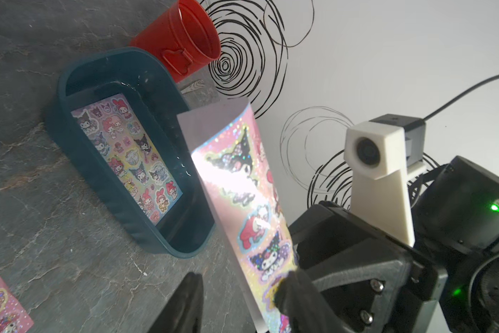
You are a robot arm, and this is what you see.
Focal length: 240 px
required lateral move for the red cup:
Left.
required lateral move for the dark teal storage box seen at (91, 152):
Left.
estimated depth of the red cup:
0.33 m.
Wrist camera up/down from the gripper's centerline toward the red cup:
Up.
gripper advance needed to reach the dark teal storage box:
0.13 m.
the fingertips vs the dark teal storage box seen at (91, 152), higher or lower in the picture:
Lower.
